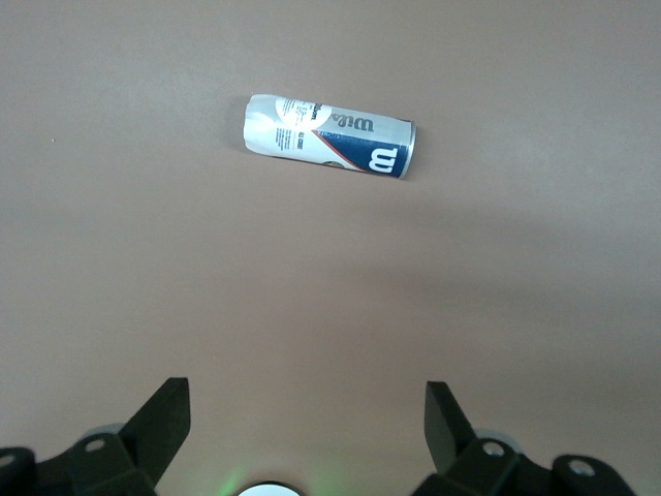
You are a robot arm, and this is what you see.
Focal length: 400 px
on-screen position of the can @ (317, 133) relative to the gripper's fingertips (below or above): above
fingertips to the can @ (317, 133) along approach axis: 13.4 inches
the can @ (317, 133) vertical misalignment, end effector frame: 7.0 inches up
